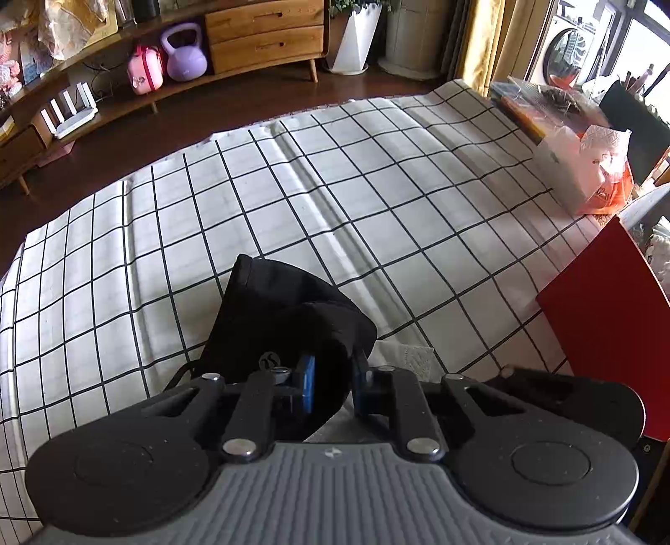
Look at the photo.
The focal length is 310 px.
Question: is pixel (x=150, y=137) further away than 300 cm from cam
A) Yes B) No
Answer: B) No

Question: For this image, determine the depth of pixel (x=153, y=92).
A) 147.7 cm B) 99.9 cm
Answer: B) 99.9 cm

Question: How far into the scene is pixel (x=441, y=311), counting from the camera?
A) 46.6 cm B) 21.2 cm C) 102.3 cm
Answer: B) 21.2 cm

